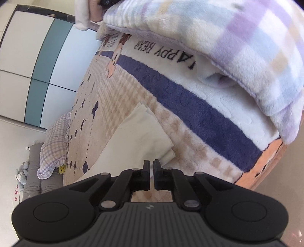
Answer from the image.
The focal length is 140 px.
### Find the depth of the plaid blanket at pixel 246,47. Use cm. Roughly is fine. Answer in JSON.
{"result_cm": 6}

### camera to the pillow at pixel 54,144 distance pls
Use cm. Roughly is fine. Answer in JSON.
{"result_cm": 102}

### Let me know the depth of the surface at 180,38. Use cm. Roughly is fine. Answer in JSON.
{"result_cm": 9}

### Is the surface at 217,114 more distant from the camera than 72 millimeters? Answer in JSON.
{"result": true}

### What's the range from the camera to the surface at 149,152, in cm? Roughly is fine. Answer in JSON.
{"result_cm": 18}

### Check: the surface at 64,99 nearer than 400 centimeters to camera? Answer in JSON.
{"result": true}

